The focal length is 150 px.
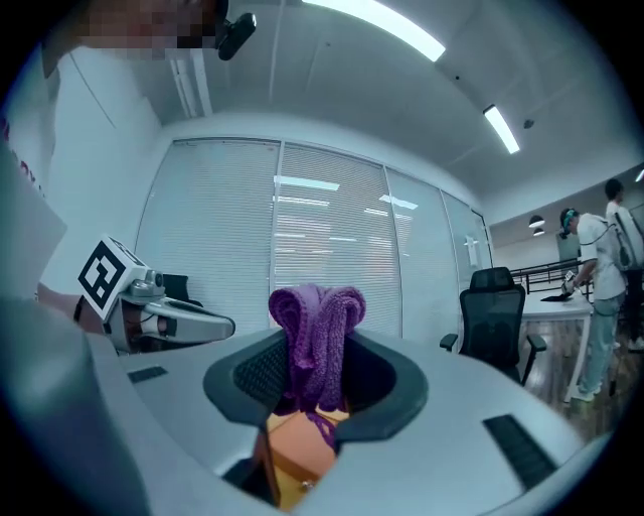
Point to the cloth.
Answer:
(314, 339)

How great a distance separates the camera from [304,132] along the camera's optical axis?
4.287 feet

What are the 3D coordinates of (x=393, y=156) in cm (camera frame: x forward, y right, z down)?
(162.0, 91.6, -124.7)

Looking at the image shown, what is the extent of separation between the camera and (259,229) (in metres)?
1.02

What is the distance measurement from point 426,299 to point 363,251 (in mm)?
877

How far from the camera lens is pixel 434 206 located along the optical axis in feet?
5.52

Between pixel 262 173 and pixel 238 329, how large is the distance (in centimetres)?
116.6

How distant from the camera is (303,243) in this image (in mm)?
1094

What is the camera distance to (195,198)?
91.9 cm

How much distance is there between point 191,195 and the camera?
91.1cm

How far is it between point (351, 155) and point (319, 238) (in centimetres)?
99.4

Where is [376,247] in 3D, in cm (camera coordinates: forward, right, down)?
(127.1, 47.9, -6.9)

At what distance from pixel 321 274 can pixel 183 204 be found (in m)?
1.19

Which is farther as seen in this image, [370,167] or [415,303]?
[370,167]

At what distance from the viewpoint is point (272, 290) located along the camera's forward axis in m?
0.97

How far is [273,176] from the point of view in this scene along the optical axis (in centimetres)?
112.6

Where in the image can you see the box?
[297, 457]

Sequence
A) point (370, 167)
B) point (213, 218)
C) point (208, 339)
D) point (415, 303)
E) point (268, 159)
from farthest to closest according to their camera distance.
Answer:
point (370, 167) > point (415, 303) > point (268, 159) > point (213, 218) > point (208, 339)

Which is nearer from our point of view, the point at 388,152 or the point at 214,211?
the point at 214,211
